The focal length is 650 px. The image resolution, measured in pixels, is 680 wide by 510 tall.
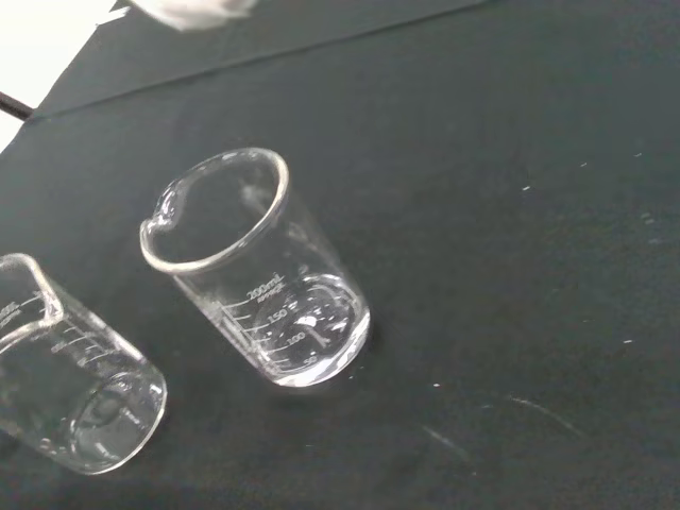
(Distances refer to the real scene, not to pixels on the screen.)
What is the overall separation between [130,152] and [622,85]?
0.360m

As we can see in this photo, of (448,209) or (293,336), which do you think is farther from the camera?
(448,209)

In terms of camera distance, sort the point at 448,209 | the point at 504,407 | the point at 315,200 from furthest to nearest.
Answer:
the point at 315,200
the point at 448,209
the point at 504,407

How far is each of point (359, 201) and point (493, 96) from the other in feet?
0.339

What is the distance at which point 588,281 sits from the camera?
0.282m

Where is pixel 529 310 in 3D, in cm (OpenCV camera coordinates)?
(8.1, 2.4, 28.4)

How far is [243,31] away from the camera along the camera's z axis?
1.913 feet

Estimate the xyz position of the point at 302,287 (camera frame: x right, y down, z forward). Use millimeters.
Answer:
(-17, 13, 268)

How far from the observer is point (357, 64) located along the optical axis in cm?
47.3

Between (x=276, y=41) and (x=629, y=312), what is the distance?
1.267ft

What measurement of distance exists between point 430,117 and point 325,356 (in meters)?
0.180

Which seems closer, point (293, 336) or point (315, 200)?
point (293, 336)

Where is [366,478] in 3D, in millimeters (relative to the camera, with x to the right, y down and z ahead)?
(9, 90, 263)

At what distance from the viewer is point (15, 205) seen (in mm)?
538

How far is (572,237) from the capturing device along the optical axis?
300 mm

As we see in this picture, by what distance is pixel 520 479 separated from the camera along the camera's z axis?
0.239 m

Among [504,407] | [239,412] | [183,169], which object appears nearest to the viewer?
[504,407]

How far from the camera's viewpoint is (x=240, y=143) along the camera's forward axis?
1.524 ft

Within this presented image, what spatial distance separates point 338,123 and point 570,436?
26.2cm

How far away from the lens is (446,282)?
0.312 metres

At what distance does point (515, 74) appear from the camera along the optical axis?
1.292 feet

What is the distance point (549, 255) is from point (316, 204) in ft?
0.479

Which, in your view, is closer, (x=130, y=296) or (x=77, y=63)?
(x=130, y=296)
